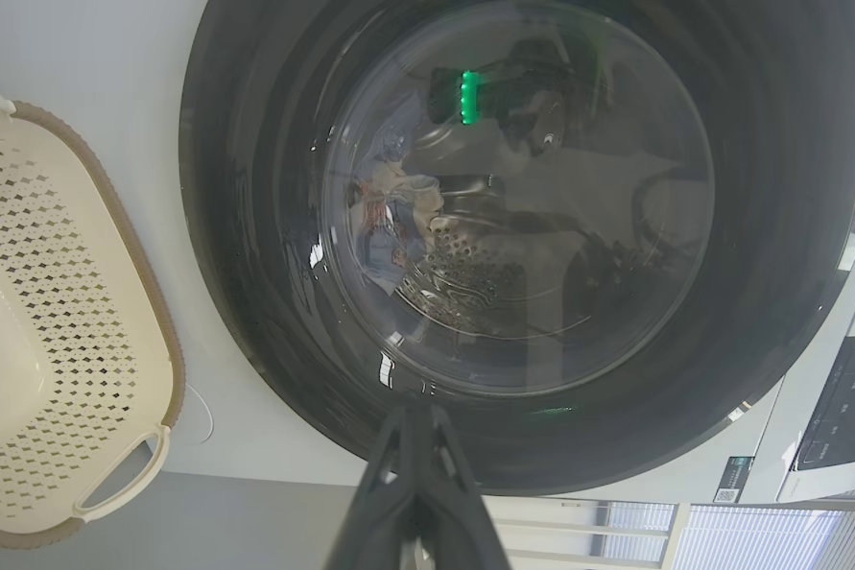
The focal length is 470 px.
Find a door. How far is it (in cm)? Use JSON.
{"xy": [248, 287], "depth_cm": 36.2}
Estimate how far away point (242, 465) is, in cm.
52.8
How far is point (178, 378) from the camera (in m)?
0.442
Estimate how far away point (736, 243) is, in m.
0.310
